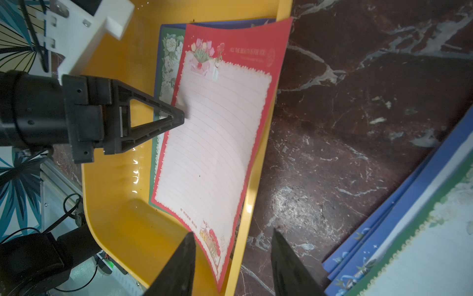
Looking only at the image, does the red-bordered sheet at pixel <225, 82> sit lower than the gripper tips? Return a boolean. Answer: false
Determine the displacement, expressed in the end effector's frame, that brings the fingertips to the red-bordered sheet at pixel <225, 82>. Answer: left by 0.9cm, up by 6.5cm, forward by 12.2cm
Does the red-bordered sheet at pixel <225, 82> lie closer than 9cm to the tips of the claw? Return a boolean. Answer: false
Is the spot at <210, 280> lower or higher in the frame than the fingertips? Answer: lower
